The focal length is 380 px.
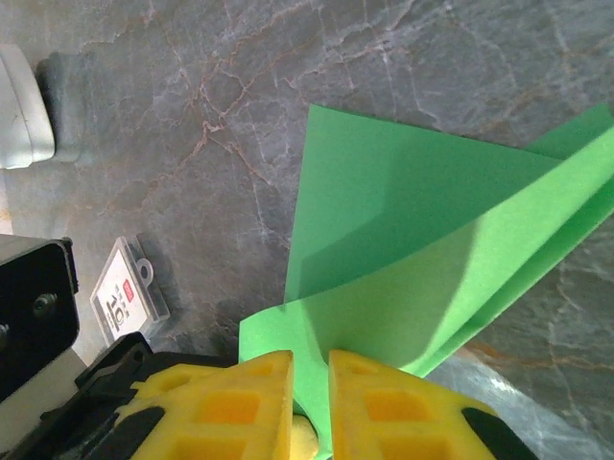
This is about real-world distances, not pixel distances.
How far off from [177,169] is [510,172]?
14.7 centimetres

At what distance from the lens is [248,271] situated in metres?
0.15

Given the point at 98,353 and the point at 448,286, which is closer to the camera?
the point at 448,286

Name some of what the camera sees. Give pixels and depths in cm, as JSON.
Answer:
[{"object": "small white dark-bordered card", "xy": [125, 292], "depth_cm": 22.2}, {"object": "paper", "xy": [412, 239], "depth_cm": 9.8}]

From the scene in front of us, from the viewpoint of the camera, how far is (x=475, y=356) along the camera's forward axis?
0.10 metres

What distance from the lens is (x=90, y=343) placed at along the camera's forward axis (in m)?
0.33

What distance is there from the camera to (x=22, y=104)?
27.1 cm

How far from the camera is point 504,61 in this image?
81 mm

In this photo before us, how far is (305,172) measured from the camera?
0.12 metres

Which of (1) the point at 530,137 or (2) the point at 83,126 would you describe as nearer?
(1) the point at 530,137

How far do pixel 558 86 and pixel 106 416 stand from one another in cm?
16.0

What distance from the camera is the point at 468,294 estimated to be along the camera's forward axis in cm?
8.6

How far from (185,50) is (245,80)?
0.140 ft

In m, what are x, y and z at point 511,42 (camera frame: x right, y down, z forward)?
(0.043, -0.039, 0.079)

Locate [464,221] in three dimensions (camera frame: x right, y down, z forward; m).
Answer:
(0.036, -0.001, 0.088)

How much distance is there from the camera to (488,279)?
0.08m

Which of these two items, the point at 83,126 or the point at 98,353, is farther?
the point at 98,353
